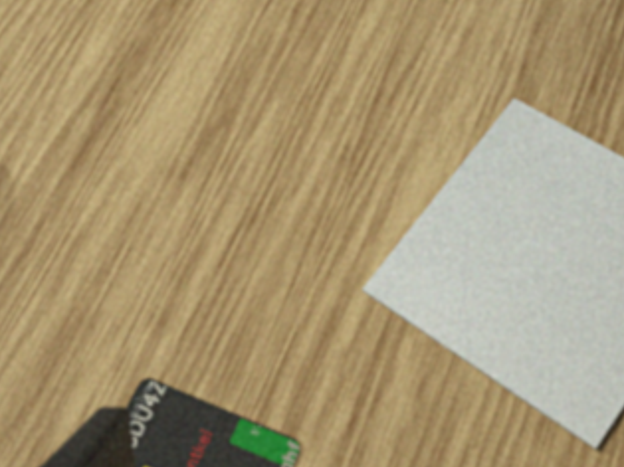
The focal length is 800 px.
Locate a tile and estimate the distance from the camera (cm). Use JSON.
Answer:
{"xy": [553, 268], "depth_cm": 22.9}

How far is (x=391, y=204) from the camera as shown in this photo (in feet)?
0.829

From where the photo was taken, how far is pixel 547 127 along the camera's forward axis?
0.818 ft

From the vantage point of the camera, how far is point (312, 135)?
27.0 cm

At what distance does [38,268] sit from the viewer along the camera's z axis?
0.887ft

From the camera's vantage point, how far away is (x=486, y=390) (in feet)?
0.726

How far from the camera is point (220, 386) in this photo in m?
0.239

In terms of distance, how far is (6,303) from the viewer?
267 millimetres
